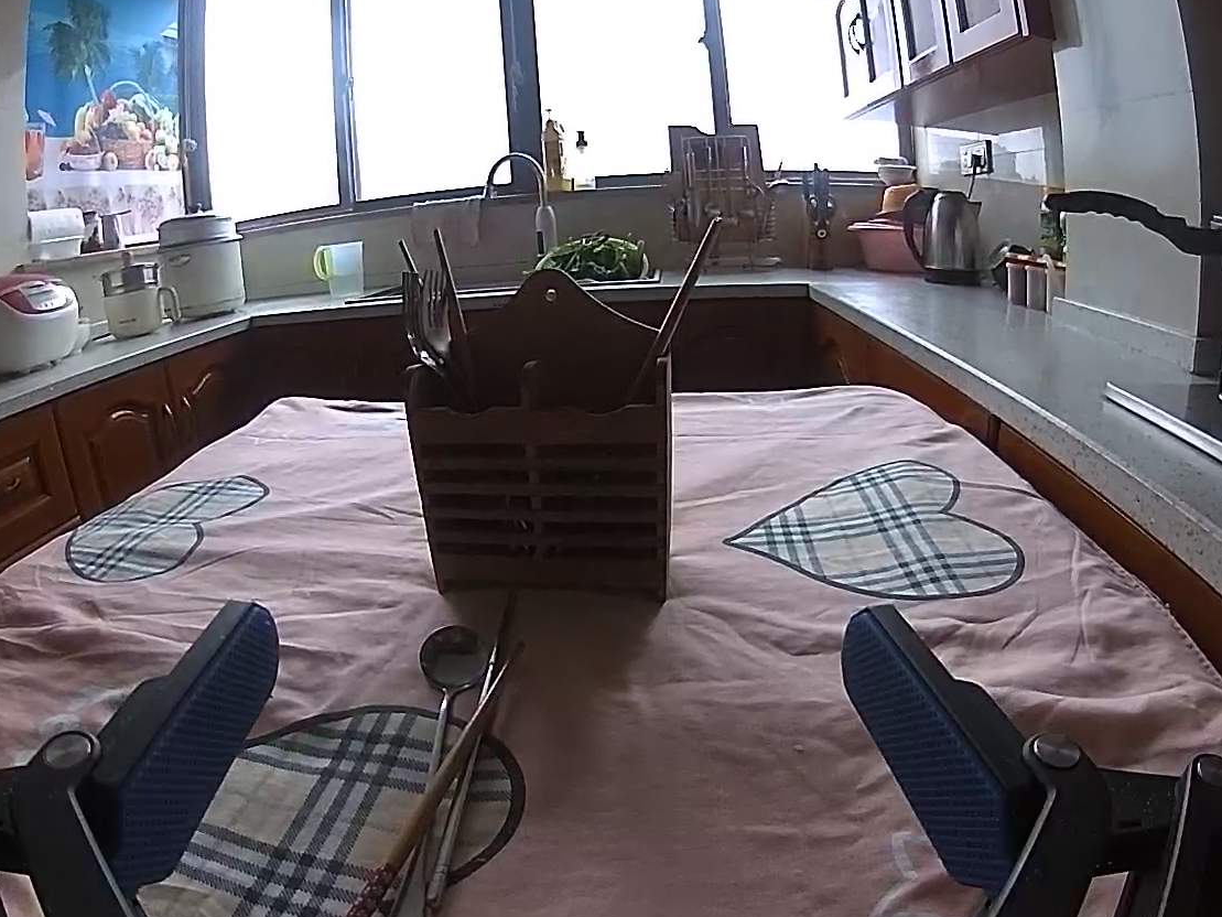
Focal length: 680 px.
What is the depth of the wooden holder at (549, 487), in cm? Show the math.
Actual span ≈ 17.9 cm
Opposite edges: (539, 272), (539, 586)
Span in the image = 586 − 272 = 314 px
Depth = focal length × actual span ÷ span in the image = 680 × 17.9 ÷ 314 = 38.8 cm
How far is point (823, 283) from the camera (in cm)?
140.5
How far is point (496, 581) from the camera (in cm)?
38.6
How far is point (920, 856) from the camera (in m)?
0.167
